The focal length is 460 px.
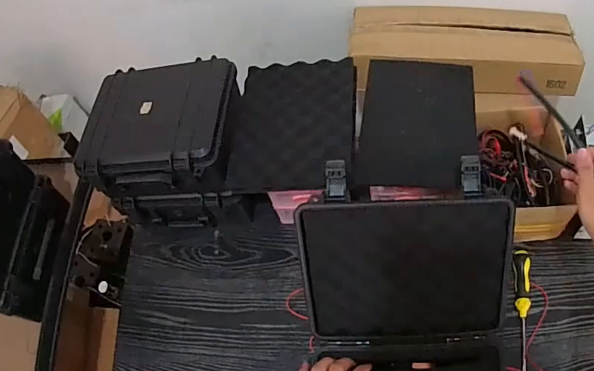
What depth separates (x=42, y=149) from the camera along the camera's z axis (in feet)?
4.72

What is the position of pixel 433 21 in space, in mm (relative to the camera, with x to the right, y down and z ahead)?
(336, -418, 1079)

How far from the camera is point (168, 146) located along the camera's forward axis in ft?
2.27

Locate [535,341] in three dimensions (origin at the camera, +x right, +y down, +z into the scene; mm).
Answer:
(382, 263, 651)

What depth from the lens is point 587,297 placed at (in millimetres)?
678

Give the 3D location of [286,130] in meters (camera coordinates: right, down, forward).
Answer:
(-0.018, -0.087, 0.734)

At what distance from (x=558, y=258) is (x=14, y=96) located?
1.53 m

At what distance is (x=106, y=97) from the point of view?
773 millimetres

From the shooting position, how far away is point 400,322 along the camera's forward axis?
0.60m

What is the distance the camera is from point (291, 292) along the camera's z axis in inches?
30.97

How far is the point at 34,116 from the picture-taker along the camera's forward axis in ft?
4.49

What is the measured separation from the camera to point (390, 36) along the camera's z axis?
1032 mm

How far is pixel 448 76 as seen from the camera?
740 mm
